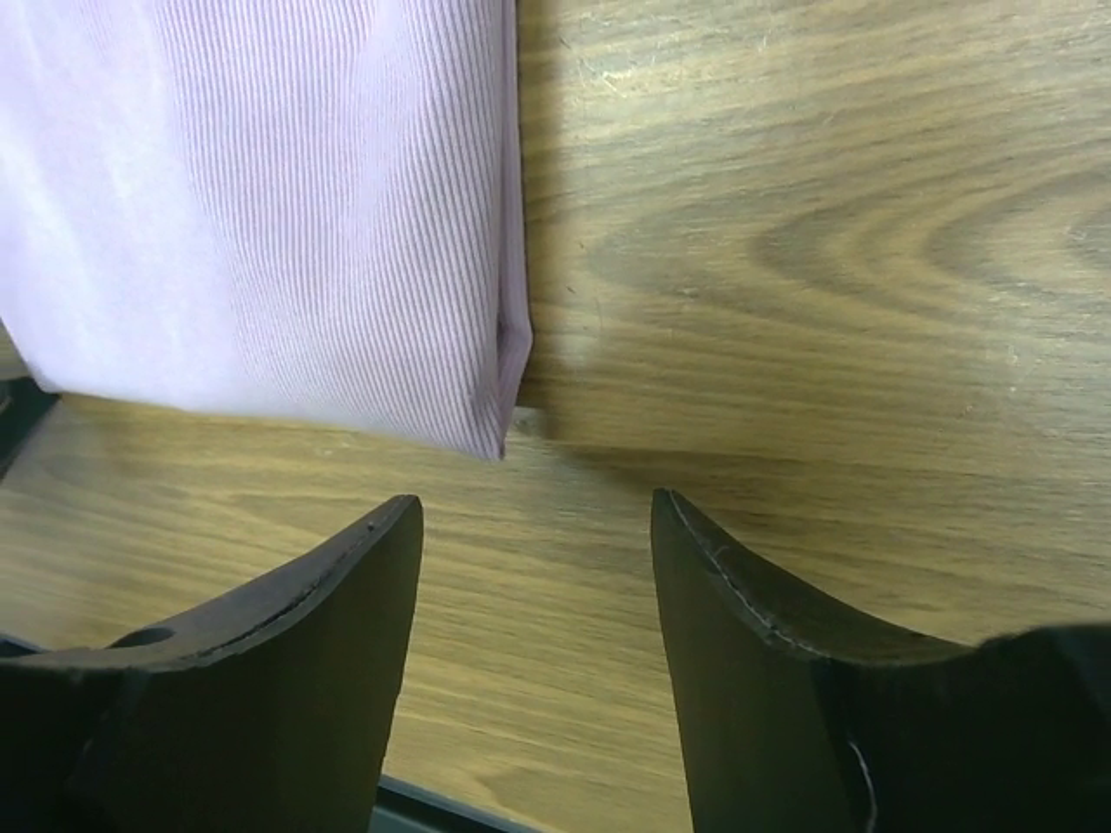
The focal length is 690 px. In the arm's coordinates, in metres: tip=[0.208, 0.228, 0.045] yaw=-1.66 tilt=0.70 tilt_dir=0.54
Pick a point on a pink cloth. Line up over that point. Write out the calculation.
Pink cloth: pixel (261, 195)
Going straight down, the gripper lands at: (576, 474)
Offset right in the picture: about -0.068 m
Offset up in the picture: about 0.065 m
Picture right, in the arm's axes = (cos(yaw), sin(yaw)) = (cos(-1.66), sin(-1.66)) = (-0.089, -0.996)
Picture up, in the arm's axes = (-sin(yaw), cos(yaw)) = (0.996, -0.089)
Move = offset right * picture right + offset up * picture up = -0.068 * (-0.089, -0.996) + 0.065 * (0.996, -0.089) = (0.071, 0.062) m
Target = tip + move = (0.208, 0.228) + (0.071, 0.062) = (0.279, 0.290) m
Distance to move = sqrt(0.071^2 + 0.062^2) = 0.094 m
Already lined up (within 0.02 m)? 0.094 >= 0.02, so no
